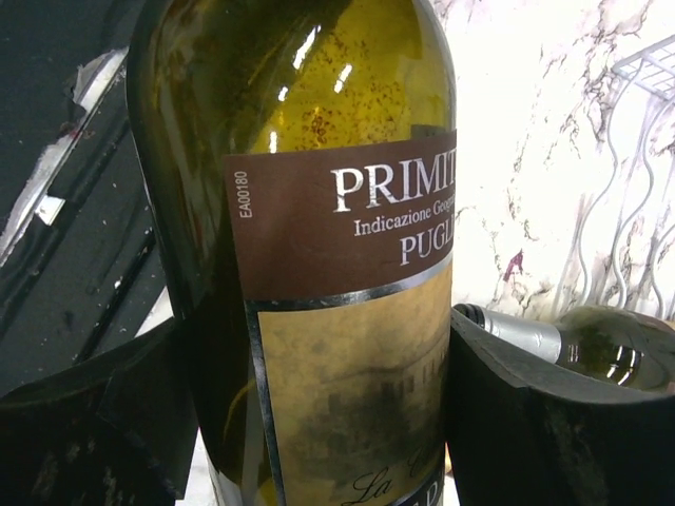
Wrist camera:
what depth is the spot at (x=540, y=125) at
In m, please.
0.315 metres.
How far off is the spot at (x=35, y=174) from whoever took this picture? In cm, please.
22.7 centimetres.
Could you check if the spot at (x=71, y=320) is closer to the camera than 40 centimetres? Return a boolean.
True
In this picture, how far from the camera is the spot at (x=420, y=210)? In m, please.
0.081 metres.
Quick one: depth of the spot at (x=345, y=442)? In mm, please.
90 millimetres.
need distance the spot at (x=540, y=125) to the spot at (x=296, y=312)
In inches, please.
12.1 inches.
